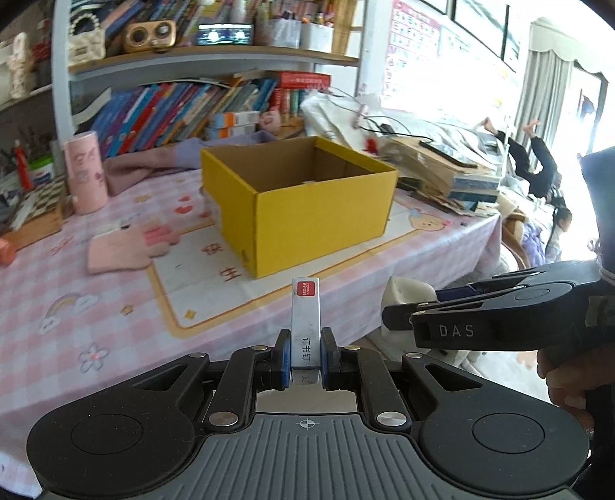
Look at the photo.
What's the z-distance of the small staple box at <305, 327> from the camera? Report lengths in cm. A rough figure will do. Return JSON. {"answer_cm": 13}
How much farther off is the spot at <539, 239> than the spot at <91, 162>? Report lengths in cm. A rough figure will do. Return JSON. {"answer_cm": 85}
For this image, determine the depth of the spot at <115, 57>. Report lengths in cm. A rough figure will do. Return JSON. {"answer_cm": 43}
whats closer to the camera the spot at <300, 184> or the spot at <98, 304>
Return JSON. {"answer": "spot at <98, 304>"}
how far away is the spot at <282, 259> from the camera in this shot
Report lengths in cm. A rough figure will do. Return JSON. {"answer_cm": 37}
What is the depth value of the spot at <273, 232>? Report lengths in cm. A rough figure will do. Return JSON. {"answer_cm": 33}
